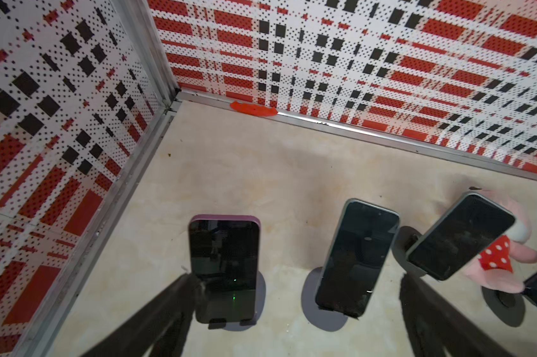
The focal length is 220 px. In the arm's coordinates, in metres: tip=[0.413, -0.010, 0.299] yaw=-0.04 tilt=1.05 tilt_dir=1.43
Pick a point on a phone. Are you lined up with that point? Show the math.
Phone: at (368, 225)
Spot straight below the gripper: (263, 307)
Gap right in the image: about 0.115 m
Gap up in the image: about 0.077 m
Image right, in the arm's axes = (cos(yaw), sin(yaw)) = (cos(-0.04), sin(-0.04)) = (0.999, -0.040)
Image up, in the arm's axes = (-sin(yaw), cos(yaw)) = (0.040, 0.999)
Move = gap right * image right + gap up * image up = 0.115 * (0.999, -0.040) + 0.077 * (0.040, 0.999) = (0.118, 0.072) m
Goal = tip + move = (0.413, -0.010) + (0.118, 0.072) = (0.531, 0.062) m
Length of the move = sqrt(0.118^2 + 0.072^2) = 0.138 m
Lined up (within 0.02 m)? 0.138 >= 0.02, so no
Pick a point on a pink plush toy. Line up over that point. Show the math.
Pink plush toy: at (487, 270)
Spot straight below the gripper: (263, 307)
Gap right in the image: about 0.374 m
Gap up in the image: about 0.047 m
Image right, in the arm's axes = (cos(yaw), sin(yaw)) = (cos(-0.04), sin(-0.04)) = (0.999, -0.040)
Image up, in the arm's axes = (-sin(yaw), cos(yaw)) = (0.040, 0.999)
Move = gap right * image right + gap up * image up = 0.374 * (0.999, -0.040) + 0.047 * (0.040, 0.999) = (0.376, 0.032) m
Goal = tip + move = (0.413, -0.010) + (0.376, 0.032) = (0.789, 0.022) m
Length of the move = sqrt(0.376^2 + 0.032^2) = 0.377 m
Lined up already (within 0.02 m)? 0.377 >= 0.02, so no
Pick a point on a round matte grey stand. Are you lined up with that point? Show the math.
Round matte grey stand: at (328, 320)
Spot straight below the gripper: (263, 307)
Gap right in the image: about 0.102 m
Gap up in the image: about -0.017 m
Image right, in the arm's axes = (cos(yaw), sin(yaw)) = (cos(-0.04), sin(-0.04)) = (0.999, -0.040)
Image up, in the arm's axes = (-sin(yaw), cos(yaw)) = (0.040, 0.999)
Move = gap right * image right + gap up * image up = 0.102 * (0.999, -0.040) + (-0.017) * (0.040, 0.999) = (0.101, -0.021) m
Goal = tip + move = (0.413, -0.010) + (0.101, -0.021) = (0.514, -0.031) m
Length of the move = sqrt(0.101^2 + (-0.021)^2) = 0.103 m
Lined up (within 0.02 m)? 0.103 >= 0.02, so no
